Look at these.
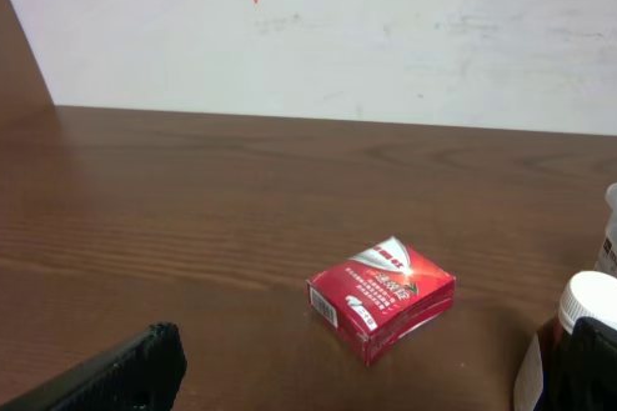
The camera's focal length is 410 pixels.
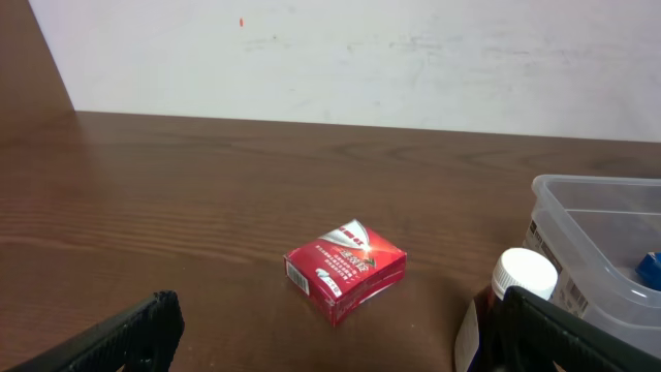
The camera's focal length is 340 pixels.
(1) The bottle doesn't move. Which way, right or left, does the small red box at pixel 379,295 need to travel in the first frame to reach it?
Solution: Right.
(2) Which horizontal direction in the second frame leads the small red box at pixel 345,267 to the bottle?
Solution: Right.
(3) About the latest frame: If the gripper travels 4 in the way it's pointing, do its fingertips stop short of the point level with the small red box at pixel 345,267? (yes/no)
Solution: Yes.
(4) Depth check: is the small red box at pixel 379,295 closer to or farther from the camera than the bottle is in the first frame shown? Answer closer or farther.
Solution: Farther.
